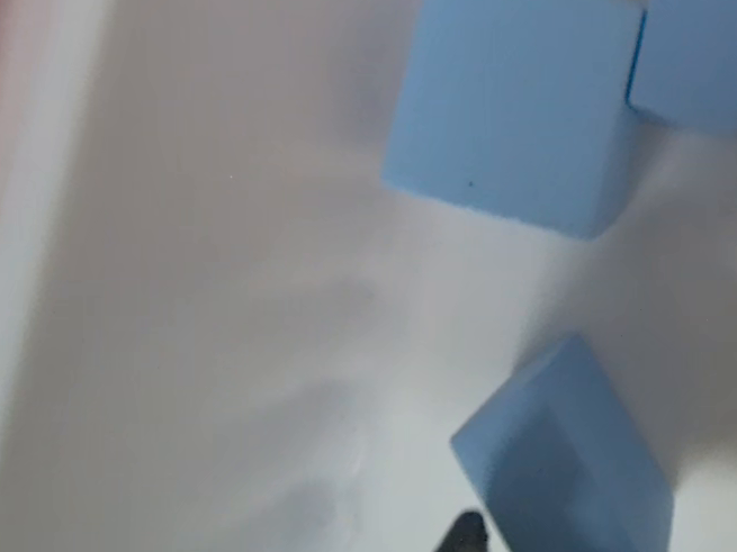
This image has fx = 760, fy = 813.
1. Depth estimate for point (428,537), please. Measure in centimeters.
13.9 centimeters
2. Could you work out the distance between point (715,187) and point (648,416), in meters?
0.037 meters
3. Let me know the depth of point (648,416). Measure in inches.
4.8 inches
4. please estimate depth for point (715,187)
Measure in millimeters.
113 millimeters
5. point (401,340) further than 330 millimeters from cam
no
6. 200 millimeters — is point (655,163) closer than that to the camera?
yes
